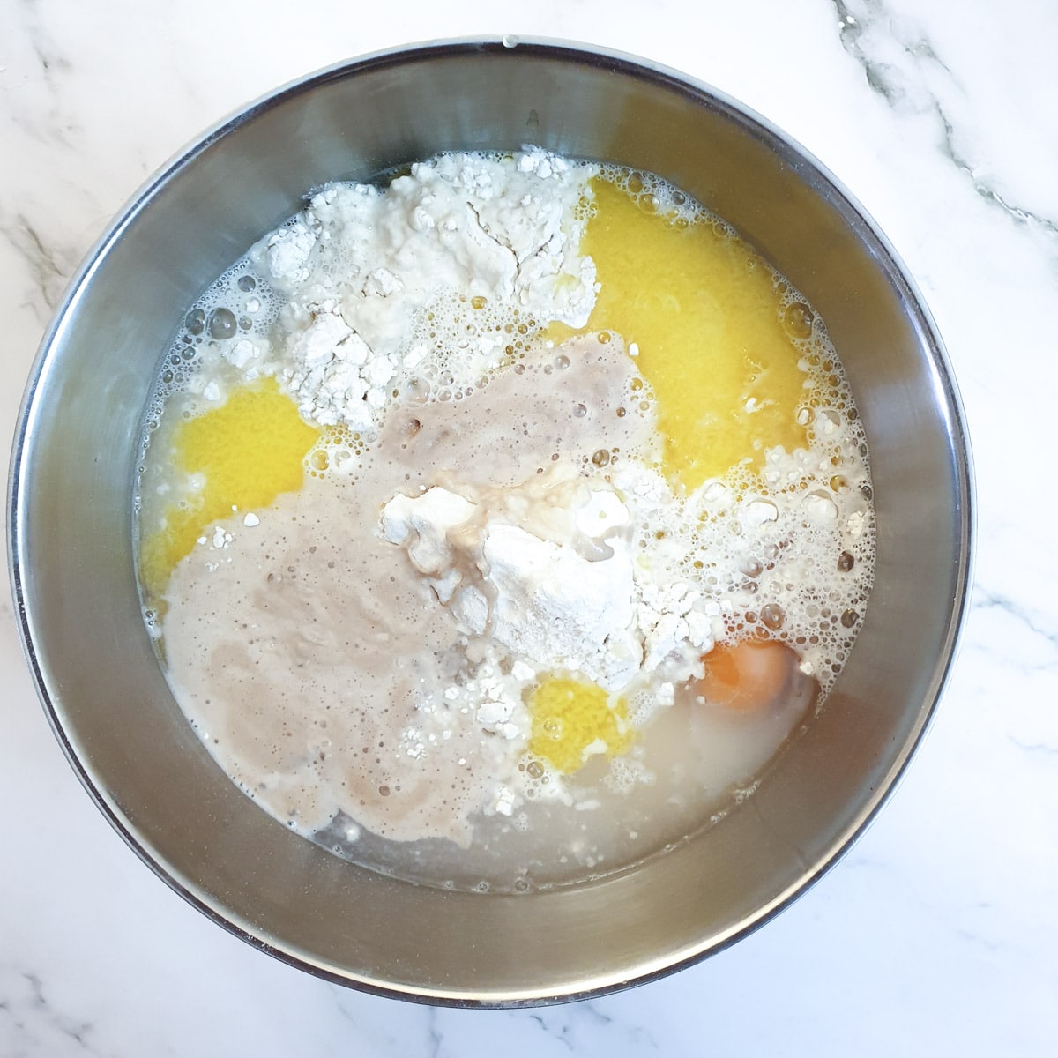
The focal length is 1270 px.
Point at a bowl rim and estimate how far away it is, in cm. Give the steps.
Position in the image: (577, 57)
Endpoints: (14, 494), (969, 465)
Apparent size = √((969 − 14)² + (494 − 465)²) = 955 px
Actual size ≈ 23.1 cm
Depth = focal length × actual size / apparent size = 1270 × 23.1 / 955 = 30.7 cm
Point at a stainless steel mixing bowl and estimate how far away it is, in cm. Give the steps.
Position in the image: (121, 654)
Endpoints: (365, 987), (594, 54)
Apparent size = √((594 − 365)² + (987 − 54)²) = 961 px
Actual size ≈ 25.0 cm
Depth = focal length × actual size / apparent size = 1270 × 25.0 / 961 = 33.0 cm
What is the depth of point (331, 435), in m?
0.35
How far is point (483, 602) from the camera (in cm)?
34.3
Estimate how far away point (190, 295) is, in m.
0.35
